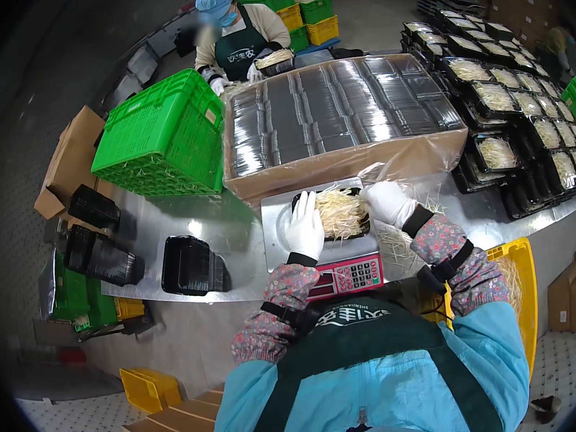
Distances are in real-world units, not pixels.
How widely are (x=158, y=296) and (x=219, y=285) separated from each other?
0.336m

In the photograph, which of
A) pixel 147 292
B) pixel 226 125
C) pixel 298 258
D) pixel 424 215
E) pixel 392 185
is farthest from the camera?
pixel 147 292

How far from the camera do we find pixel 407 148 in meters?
0.516

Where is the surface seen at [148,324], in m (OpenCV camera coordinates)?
(-1.253, 0.961, 1.510)

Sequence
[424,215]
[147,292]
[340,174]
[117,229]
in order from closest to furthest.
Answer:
1. [424,215]
2. [340,174]
3. [147,292]
4. [117,229]

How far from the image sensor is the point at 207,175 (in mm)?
757

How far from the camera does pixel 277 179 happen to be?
1.912ft

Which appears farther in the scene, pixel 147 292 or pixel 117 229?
pixel 117 229

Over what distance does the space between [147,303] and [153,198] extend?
1217mm

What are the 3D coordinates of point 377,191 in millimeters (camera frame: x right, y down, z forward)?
(169, -46, 394)

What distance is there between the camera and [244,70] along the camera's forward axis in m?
0.946

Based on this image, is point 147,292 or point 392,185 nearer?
point 392,185

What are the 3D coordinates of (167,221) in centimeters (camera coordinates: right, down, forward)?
(-53.0, 2.7, 87.6)

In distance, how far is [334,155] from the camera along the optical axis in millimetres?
528

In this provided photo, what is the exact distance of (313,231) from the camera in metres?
0.475

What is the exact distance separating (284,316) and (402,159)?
19.99 inches

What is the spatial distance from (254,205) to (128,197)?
0.919 m

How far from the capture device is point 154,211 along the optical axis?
36.35 inches

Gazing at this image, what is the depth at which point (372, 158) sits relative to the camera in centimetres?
55.7

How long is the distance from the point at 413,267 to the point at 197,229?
772mm

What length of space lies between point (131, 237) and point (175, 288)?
559 millimetres

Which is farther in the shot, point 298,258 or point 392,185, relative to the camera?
point 298,258

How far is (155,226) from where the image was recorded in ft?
2.921
